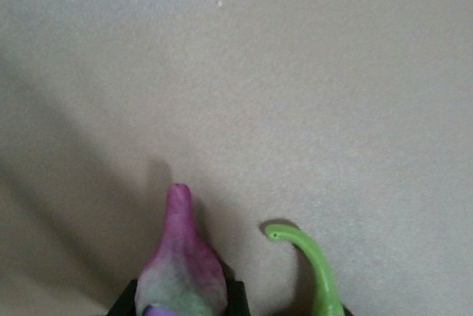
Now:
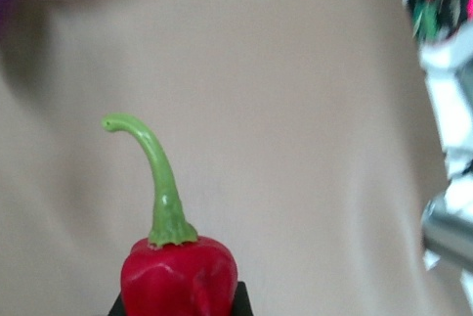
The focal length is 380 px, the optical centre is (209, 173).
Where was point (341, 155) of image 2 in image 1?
out of view
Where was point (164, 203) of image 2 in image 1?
moved
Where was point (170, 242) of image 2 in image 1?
moved
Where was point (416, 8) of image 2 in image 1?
out of view
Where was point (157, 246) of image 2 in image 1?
moved
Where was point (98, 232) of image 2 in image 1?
out of view
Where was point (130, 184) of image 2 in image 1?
out of view
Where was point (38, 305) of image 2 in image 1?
[190, 92]
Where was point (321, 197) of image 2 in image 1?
out of view
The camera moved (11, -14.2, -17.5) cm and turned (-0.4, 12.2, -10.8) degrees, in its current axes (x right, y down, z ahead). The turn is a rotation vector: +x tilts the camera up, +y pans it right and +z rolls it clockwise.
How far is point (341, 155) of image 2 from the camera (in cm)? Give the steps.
Same point in image 1: out of view, so can't triangulate
Depth by eye ≈ 34.5 cm
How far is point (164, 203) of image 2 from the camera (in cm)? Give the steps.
Same point in image 1: it moved, so can't triangulate
Depth by eye ≈ 14.0 cm
